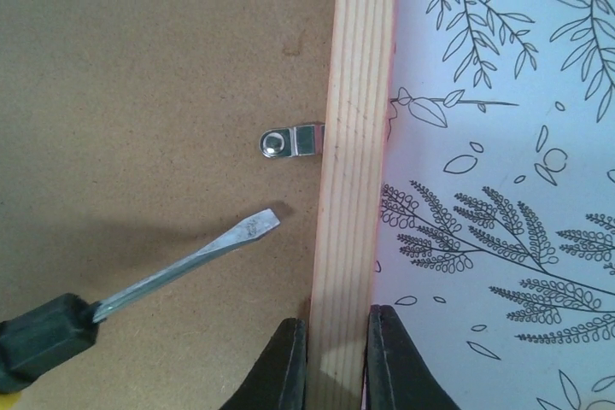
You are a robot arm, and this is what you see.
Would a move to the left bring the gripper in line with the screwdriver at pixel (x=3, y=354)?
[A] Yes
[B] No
A
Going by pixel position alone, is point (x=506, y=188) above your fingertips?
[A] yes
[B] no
A
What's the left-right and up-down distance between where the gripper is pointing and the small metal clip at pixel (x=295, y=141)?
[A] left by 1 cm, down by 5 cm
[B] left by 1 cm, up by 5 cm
B
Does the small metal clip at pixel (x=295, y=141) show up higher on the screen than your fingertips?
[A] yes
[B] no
A
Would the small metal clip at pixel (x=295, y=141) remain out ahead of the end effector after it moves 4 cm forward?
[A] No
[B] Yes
A
